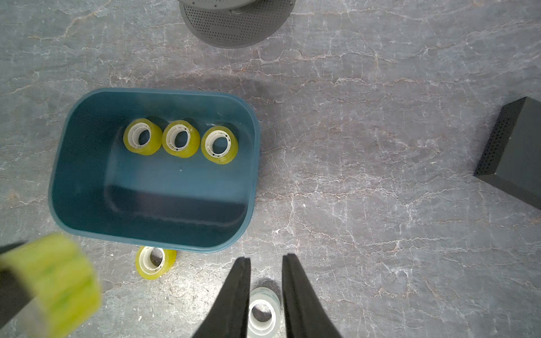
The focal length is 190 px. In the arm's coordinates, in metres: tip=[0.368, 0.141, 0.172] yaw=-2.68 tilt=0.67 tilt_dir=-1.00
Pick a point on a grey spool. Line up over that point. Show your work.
Grey spool: at (234, 28)
Going straight down, the gripper lands at: (277, 231)
Error right in the image: about -0.069 m
Error up in the image: about 0.288 m
Image right, in the arm's axes = (cos(yaw), sin(yaw)) = (cos(-2.68), sin(-2.68)) = (-0.895, -0.445)
Image up, in the arm's axes = (-sin(yaw), cos(yaw)) = (0.445, -0.895)
Move = error right * image right + error up * image up = -0.069 * (-0.895, -0.445) + 0.288 * (0.445, -0.895) = (0.190, -0.227) m
Target = tip + move = (0.368, 0.141) + (0.190, -0.227) = (0.558, -0.086) m
Distance to move = sqrt(0.190^2 + (-0.227)^2) = 0.296 m
Already lined up (within 0.02 m)? 0.296 >= 0.02, so no
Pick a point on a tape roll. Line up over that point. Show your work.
Tape roll: at (141, 124)
Going straight down, the gripper lands at: (277, 231)
Error right in the image: about -0.198 m
Error up in the image: about 0.136 m
Image right, in the arm's axes = (cos(yaw), sin(yaw)) = (cos(-2.68), sin(-2.68)) = (-0.895, -0.445)
Image up, in the arm's axes = (-sin(yaw), cos(yaw)) = (0.445, -0.895)
Move = error right * image right + error up * image up = -0.198 * (-0.895, -0.445) + 0.136 * (0.445, -0.895) = (0.238, -0.034) m
Target = tip + move = (0.368, 0.141) + (0.238, -0.034) = (0.606, 0.107) m
Distance to move = sqrt(0.238^2 + (-0.034)^2) = 0.240 m
Already lined up (within 0.02 m)? 0.240 >= 0.02, so no
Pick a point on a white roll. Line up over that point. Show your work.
White roll: at (263, 296)
Going straight down, the gripper lands at: (277, 231)
Error right in the image: about -0.016 m
Error up in the image: about -0.068 m
Image right, in the arm's axes = (cos(yaw), sin(yaw)) = (cos(-2.68), sin(-2.68)) = (-0.895, -0.445)
Image up, in the arm's axes = (-sin(yaw), cos(yaw)) = (0.445, -0.895)
Move = error right * image right + error up * image up = -0.016 * (-0.895, -0.445) + (-0.068) * (0.445, -0.895) = (-0.016, 0.068) m
Target = tip + move = (0.368, 0.141) + (-0.016, 0.068) = (0.352, 0.209) m
Distance to move = sqrt((-0.016)^2 + 0.068^2) = 0.070 m
Already lined up (within 0.02 m)? 0.070 >= 0.02, so no
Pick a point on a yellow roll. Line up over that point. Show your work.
Yellow roll: at (177, 127)
Going straight down, the gripper lands at: (277, 231)
Error right in the image: about -0.142 m
Error up in the image: about 0.131 m
Image right, in the arm's axes = (cos(yaw), sin(yaw)) = (cos(-2.68), sin(-2.68)) = (-0.895, -0.445)
Image up, in the arm's axes = (-sin(yaw), cos(yaw)) = (0.445, -0.895)
Move = error right * image right + error up * image up = -0.142 * (-0.895, -0.445) + 0.131 * (0.445, -0.895) = (0.185, -0.054) m
Target = tip + move = (0.368, 0.141) + (0.185, -0.054) = (0.553, 0.087) m
Distance to move = sqrt(0.185^2 + (-0.054)^2) = 0.193 m
Already lined up (within 0.02 m)? 0.193 >= 0.02, so no
